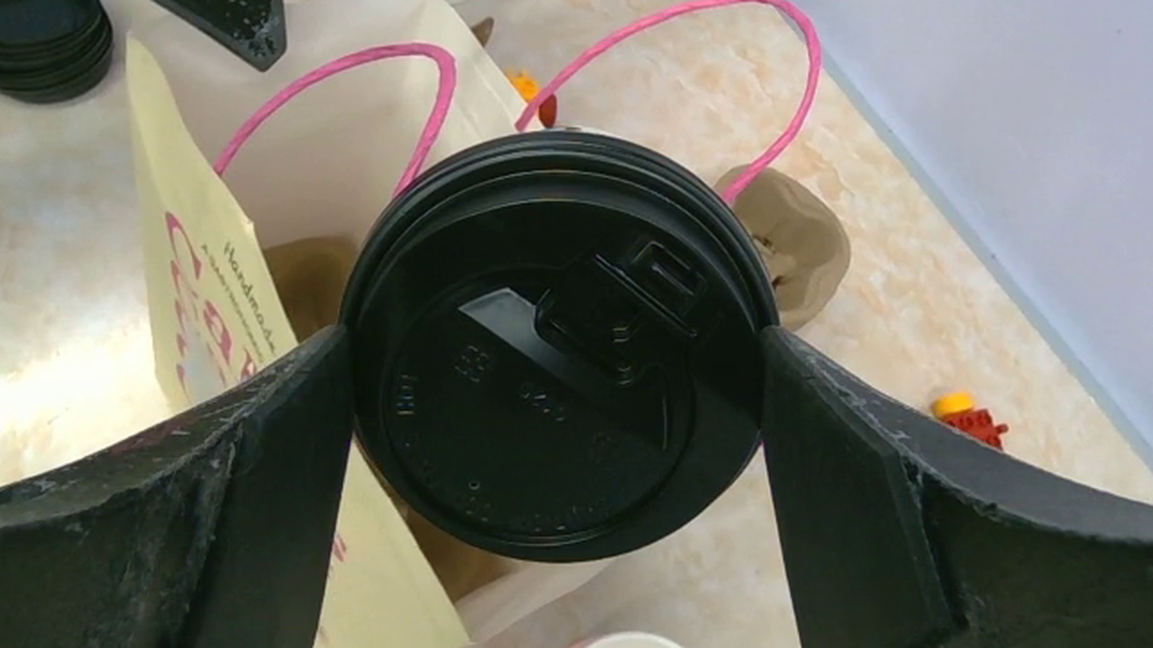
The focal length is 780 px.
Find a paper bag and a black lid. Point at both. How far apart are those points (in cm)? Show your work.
Paper bag: pixel (345, 151), depth: about 36.2 cm
Black lid: pixel (557, 298), depth: about 13.5 cm
Offset across the image: about 11.7 cm
Depth offset = 36.2 - 13.5 = 22.7 cm
Total distance = sqrt(offset across the image^2 + depth offset^2) = sqrt(11.7^2 + 22.7^2) = 25.5 cm
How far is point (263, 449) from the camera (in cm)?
9.6
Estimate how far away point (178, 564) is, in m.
0.076
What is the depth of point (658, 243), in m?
0.133
